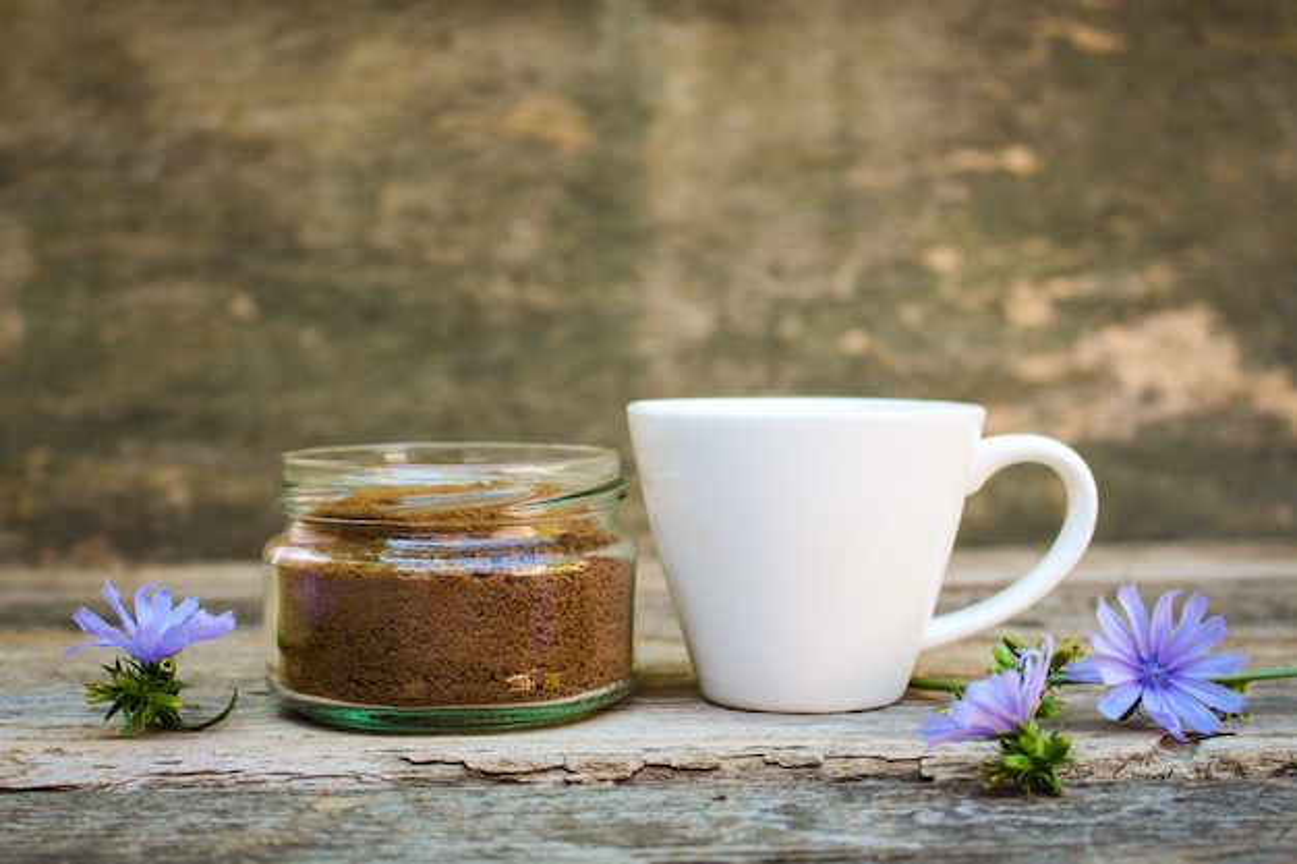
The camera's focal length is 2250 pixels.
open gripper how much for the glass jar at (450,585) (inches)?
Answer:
Around 3.1 in.
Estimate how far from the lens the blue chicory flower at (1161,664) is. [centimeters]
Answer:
Around 48.8 cm.
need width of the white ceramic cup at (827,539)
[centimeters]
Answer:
Around 6.9 cm.
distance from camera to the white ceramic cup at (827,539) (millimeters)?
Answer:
Around 495 mm.
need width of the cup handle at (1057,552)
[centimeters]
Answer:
Around 3.0 cm.
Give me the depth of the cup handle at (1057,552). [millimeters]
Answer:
Around 521 mm.
